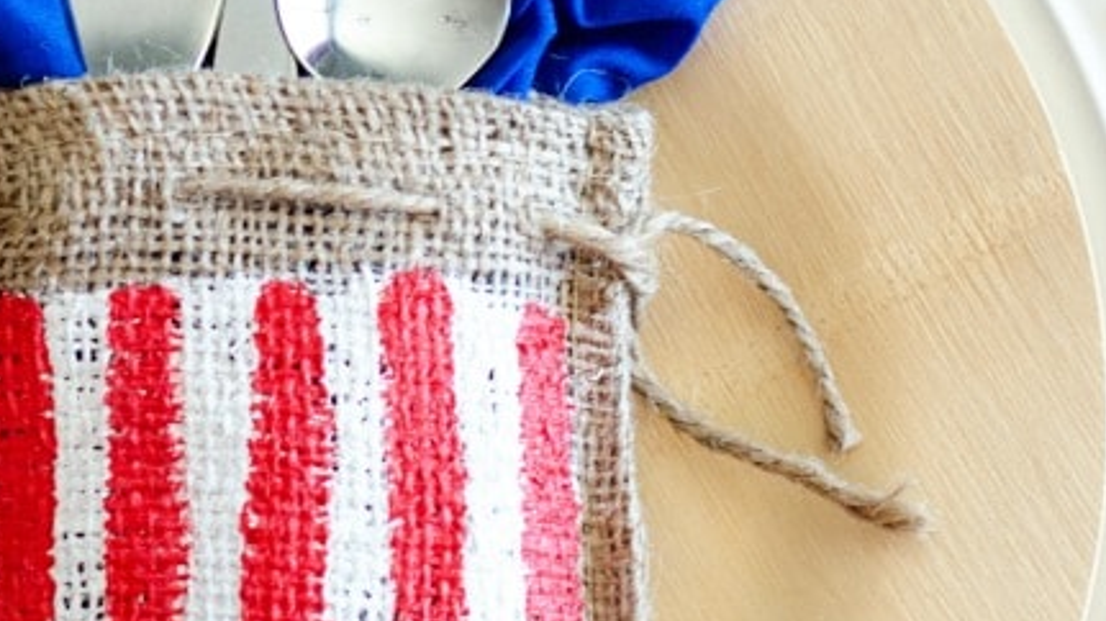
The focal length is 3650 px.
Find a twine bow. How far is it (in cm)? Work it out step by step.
Pixel: (801, 329)
Edge pixels: (576, 216), (904, 529)
Apparent size = sqrt((904 - 576)^2 + (529 - 216)^2) = 453 px
Actual size: about 7.4 cm
Distance from the camera = focal length * actual size / apparent size = 3650 * 7.4 / 453 = 59.6 cm
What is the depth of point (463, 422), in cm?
57.1
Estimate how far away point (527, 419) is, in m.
0.578
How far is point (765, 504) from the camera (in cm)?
59.7
